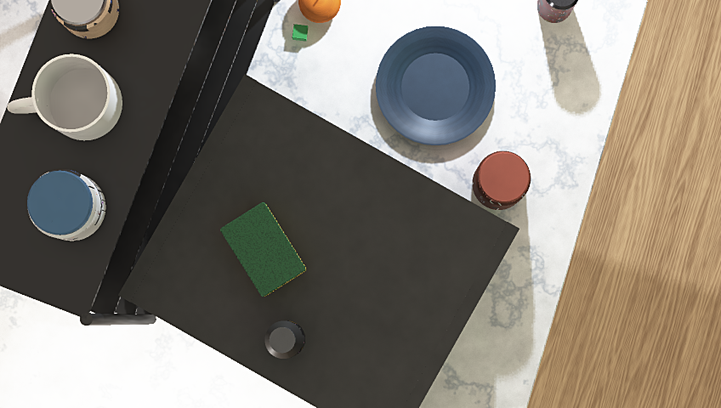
Q1. Identify whichever of the block at (300, 32) and the jar at (66, 205) lies farther from the camera. Answer in a sentence.
A1. Between the block at (300, 32) and the jar at (66, 205), the one lying at greater depth is the block.

Q2. what is distance between the plate at (435, 85) and the jar at (66, 205)
Answer in a sentence.
A2. Measured point to point, the plate at (435, 85) and the jar at (66, 205) are 0.88 m apart.

Q3. distance from camera to the plate at (435, 85)? Answer in a sentence.
A3. The plate at (435, 85) has a depth from the camera of 2.92 m.

Q4. Depth estimate for the point at (252, 53), please. Answer in a sentence.
A4. The depth of the point at (252, 53) is 2.93 m.

Q5. Camera-to-point at (433, 31) range? Answer in a sentence.
A5. The camera sees the point at (433, 31) at a depth of 2.92 m.

Q6. Estimate the camera's range to the point at (659, 44). Answer in a sentence.
A6. In this image, the depth of the point at (659, 44) is roughly 3.65 m.

Q7. Is the point at (223, 97) more in the foreground than the point at (490, 266)?
A7. No.

Q8. How distant is the point at (252, 53) from the block at (300, 32)? Answer in a sentence.
A8. Measured in 3D, the distance from the block at (300, 32) to the point at (252, 53) is 0.08 m.

